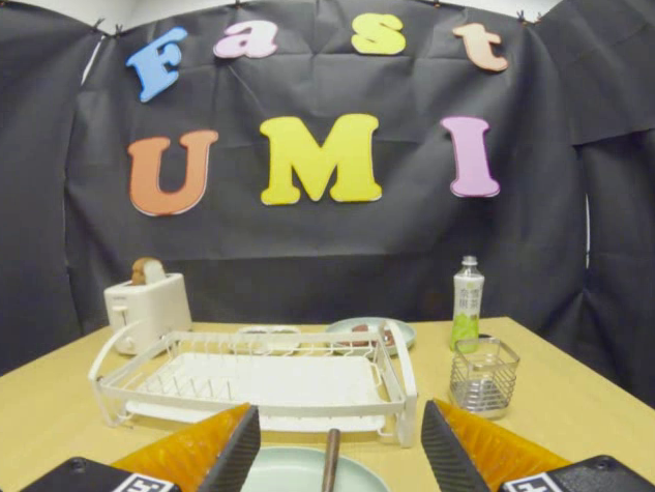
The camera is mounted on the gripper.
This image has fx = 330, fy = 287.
- Give the depth of the wooden desk near (584, 414) relative to the camera. Report lengths in meters.
- about 0.293m
- Determine the distance from the point at (390, 385) to the wooden desk near (584, 414). Report lengths in meters.
- about 0.296m
- Please tell me whether the point at (543, 236) or the point at (546, 429) is farther from the camera.
- the point at (543, 236)
- How far does the point at (546, 429) sit from the point at (579, 322) (meters)?
- about 0.828m
- Nearer to camera: the point at (159, 286), or the point at (579, 322)?
- the point at (159, 286)
